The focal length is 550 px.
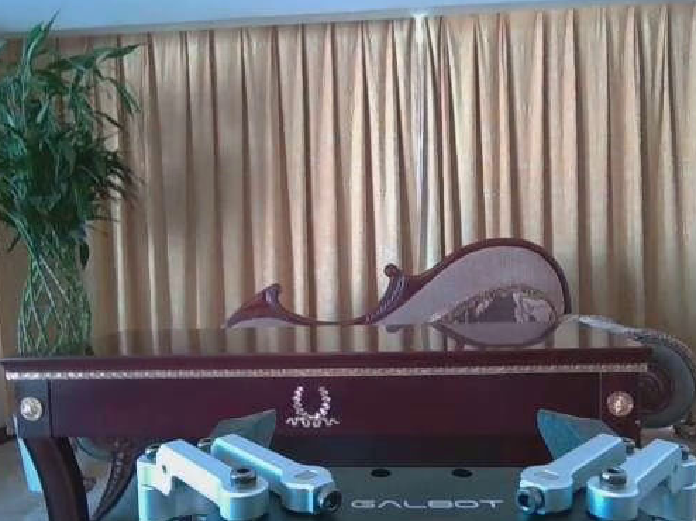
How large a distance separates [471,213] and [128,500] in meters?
2.217

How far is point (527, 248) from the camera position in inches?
98.23

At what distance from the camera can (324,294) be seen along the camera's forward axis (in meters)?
3.145

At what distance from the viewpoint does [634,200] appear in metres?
2.966

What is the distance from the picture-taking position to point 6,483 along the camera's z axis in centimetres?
263.8

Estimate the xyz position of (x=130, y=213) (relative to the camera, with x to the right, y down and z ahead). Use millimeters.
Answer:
(-1262, -271, 3302)

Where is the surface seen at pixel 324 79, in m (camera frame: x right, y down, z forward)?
(-0.126, -1.019, 3.185)

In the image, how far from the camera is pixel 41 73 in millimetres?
2688

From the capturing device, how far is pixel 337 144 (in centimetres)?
317.5

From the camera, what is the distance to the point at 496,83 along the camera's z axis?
10.163ft

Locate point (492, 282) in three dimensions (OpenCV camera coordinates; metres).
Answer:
(0.649, 0.099, 2.440)

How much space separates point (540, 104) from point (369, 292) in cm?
141.7

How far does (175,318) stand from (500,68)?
2342 mm

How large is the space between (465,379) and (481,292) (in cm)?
139.7

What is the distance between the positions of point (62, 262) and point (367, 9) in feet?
6.362

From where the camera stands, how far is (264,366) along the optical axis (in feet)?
3.265

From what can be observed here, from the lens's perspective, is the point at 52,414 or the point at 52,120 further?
the point at 52,120

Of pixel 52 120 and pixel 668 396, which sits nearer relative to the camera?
pixel 668 396

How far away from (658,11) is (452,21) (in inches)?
44.48

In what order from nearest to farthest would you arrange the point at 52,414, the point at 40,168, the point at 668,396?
the point at 52,414, the point at 668,396, the point at 40,168

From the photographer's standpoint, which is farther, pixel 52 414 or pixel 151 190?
pixel 151 190

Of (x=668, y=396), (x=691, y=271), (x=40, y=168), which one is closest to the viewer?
(x=668, y=396)

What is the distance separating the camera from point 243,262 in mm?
3236
